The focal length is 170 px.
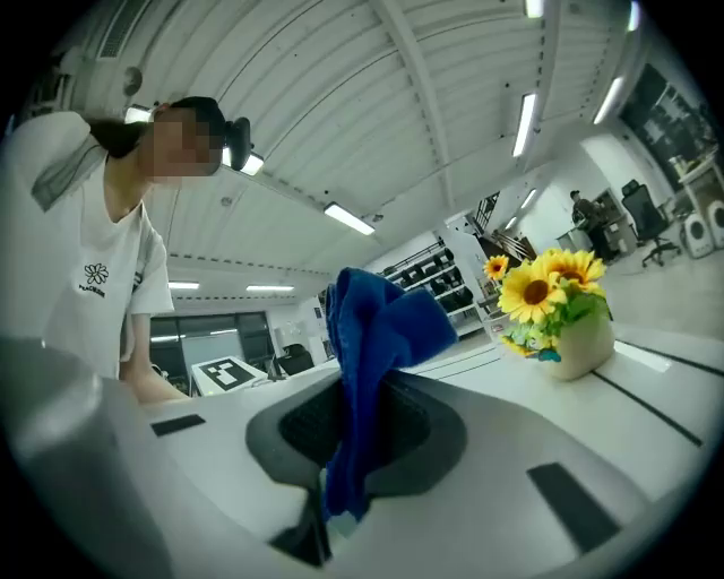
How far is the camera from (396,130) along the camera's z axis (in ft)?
5.202

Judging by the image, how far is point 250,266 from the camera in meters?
3.099

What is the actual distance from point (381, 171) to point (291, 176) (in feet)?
4.072

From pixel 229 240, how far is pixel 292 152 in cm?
170.7

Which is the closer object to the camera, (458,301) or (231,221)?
(231,221)

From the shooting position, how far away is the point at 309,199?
2.162 m

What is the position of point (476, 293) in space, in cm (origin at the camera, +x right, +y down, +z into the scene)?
(219.7, 14.3, 296.2)

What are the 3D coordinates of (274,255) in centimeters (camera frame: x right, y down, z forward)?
(-175.7, -61.3, 311.0)

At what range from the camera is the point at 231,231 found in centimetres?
208.5

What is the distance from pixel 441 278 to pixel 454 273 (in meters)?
0.263

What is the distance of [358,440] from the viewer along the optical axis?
0.080 metres

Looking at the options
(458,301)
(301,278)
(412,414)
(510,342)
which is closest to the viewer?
(412,414)

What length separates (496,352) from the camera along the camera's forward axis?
34.0 cm

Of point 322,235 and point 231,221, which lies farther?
point 322,235

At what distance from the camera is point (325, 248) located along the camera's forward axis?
3.616m

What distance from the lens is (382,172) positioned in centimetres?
218.4

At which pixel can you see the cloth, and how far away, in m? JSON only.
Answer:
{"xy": [368, 351], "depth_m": 0.094}

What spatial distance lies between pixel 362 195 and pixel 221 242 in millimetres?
2370
